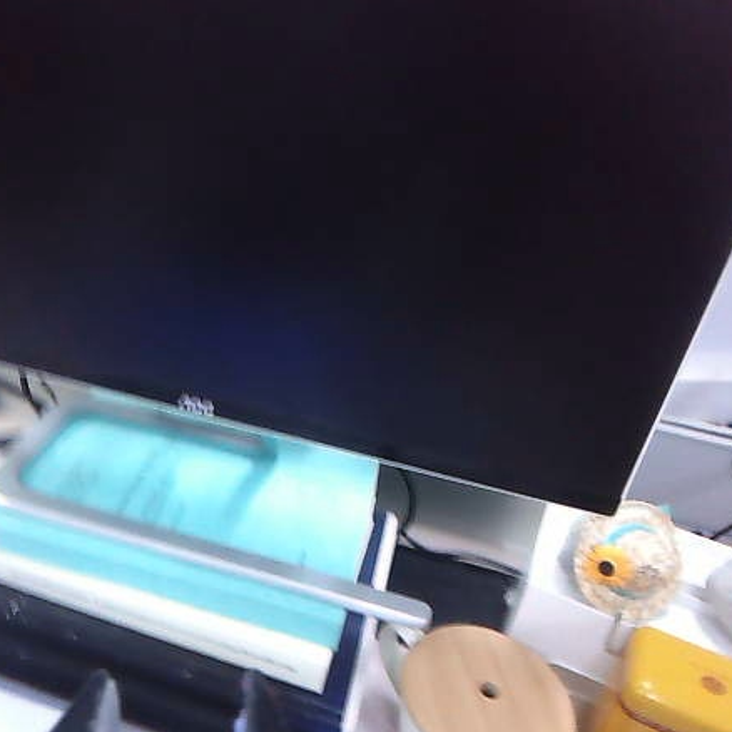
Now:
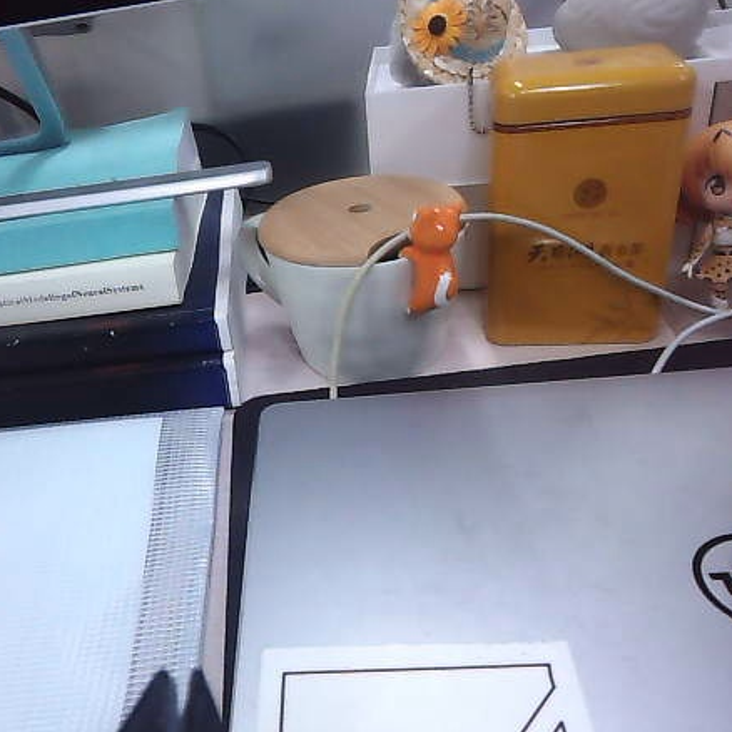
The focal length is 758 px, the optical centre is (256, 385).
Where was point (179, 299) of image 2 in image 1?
[319, 691]
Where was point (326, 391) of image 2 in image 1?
out of view
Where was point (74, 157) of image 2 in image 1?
[280, 495]
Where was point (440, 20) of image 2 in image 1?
[609, 566]
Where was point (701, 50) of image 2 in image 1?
out of view
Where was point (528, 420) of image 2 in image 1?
out of view
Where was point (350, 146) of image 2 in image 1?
[505, 505]
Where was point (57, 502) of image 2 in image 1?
out of view
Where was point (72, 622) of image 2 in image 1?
out of view
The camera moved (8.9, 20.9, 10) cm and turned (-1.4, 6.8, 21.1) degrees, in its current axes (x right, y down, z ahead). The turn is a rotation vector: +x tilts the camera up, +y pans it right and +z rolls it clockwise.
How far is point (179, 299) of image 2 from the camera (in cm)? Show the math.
Match in image 1: (319, 691)
Lens distortion: small
Corrected for the turn = (319, 691) rotated by (1.4, -6.8, -21.1) degrees = (331, 641)
Parallax in y = 641 - 299 = 342 px
Pixels from centre = 641 - 385 = 256 px
Depth = (focal length * move down - pixels from centre * move ahead) / parallax = (758 * 20.9 - 256 * 10) / 342 = (15842.2 - 2560) / 342 = 13282.2 / 342 = 38.8 cm
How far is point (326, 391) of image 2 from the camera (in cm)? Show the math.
Match in image 1: out of view, so can't triangulate
Estimated depth ~ 38.7 cm
